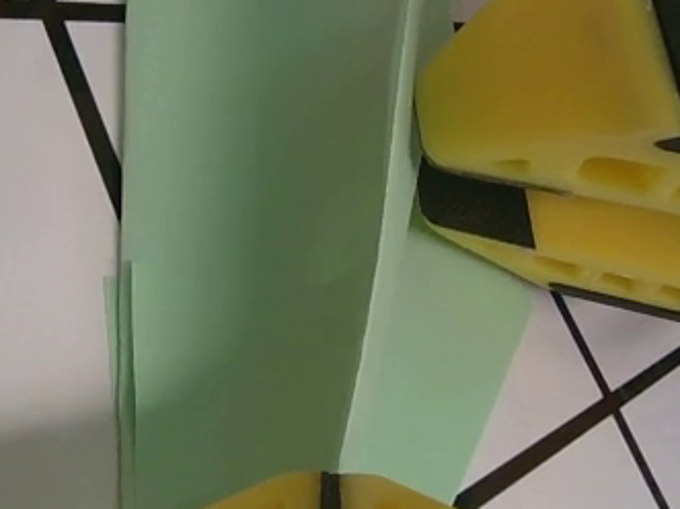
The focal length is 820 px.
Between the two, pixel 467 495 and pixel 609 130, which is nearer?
pixel 609 130

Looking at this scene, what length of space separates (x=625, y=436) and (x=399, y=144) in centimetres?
8.2

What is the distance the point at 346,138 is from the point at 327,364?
0.050 m

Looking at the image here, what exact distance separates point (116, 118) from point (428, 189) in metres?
0.060

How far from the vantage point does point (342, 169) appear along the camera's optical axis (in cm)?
15.7

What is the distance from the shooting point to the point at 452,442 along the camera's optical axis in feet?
0.481

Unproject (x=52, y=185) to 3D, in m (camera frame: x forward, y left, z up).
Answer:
(0.117, 0.042, 0.010)

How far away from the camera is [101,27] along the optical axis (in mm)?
135

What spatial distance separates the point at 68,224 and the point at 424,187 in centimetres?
6.9

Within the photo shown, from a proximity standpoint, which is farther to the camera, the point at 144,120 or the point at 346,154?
the point at 346,154

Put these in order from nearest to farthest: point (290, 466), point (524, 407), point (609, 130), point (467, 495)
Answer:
point (609, 130), point (290, 466), point (467, 495), point (524, 407)

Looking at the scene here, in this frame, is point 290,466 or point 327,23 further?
point 327,23

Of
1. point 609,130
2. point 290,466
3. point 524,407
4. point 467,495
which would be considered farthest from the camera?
point 524,407

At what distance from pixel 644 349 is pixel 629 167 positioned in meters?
0.102

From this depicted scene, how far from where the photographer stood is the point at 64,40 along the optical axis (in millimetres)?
129

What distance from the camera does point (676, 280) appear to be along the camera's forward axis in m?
0.150

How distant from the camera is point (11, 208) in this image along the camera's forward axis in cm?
11.1

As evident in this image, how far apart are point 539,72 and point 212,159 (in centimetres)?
5.7

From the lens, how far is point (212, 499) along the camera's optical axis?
11.3cm

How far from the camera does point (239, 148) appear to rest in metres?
0.141

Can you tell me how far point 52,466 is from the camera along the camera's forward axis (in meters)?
0.101

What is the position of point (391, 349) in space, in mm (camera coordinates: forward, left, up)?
(146, -9, -17)

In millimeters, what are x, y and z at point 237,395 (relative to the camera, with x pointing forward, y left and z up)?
(121, 15, -21)
